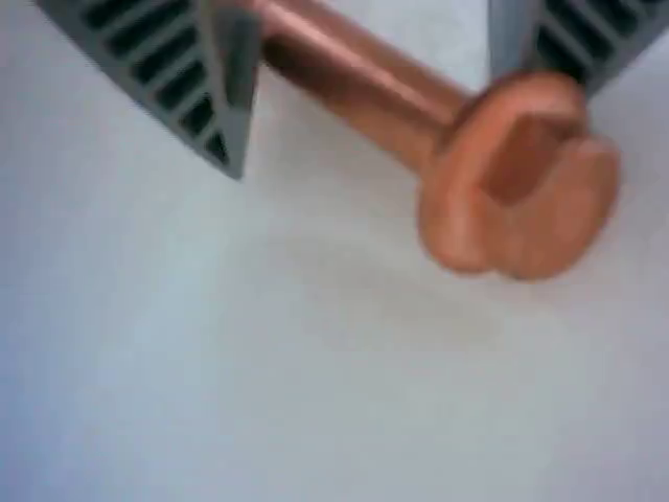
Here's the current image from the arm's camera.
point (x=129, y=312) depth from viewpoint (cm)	13
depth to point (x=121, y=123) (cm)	11
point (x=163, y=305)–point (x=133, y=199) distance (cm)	3
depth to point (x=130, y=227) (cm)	12
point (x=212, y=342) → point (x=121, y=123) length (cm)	6
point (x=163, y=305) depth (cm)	13
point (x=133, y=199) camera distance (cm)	12
